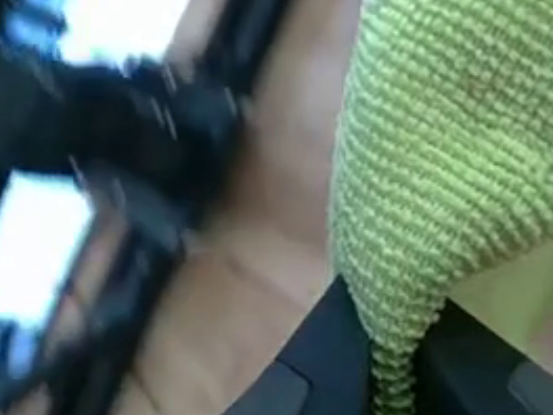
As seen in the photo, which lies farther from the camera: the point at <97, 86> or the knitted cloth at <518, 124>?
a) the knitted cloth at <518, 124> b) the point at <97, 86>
b
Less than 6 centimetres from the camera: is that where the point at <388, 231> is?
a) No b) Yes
a
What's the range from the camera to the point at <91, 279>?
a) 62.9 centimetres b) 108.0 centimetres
a
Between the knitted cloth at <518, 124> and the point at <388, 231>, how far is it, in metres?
0.022 metres
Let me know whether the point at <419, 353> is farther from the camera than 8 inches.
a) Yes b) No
b
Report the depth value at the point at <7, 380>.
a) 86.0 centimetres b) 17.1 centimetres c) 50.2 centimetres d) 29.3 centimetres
c
